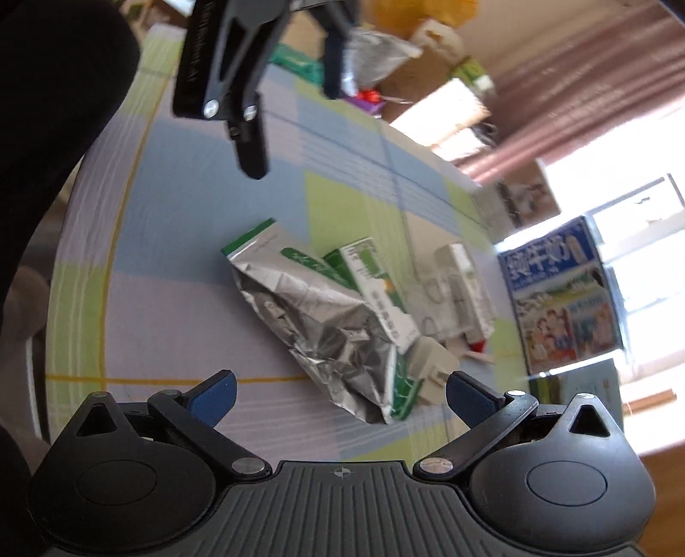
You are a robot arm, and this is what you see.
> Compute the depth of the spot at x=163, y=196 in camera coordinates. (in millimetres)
205 millimetres
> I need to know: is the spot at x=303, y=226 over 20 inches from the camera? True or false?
false
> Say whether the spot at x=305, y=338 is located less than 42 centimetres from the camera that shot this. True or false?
true
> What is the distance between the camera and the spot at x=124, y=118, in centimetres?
19.7 centimetres
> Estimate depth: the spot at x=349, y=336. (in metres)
0.225 metres
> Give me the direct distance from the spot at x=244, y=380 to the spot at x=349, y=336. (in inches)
3.1 inches
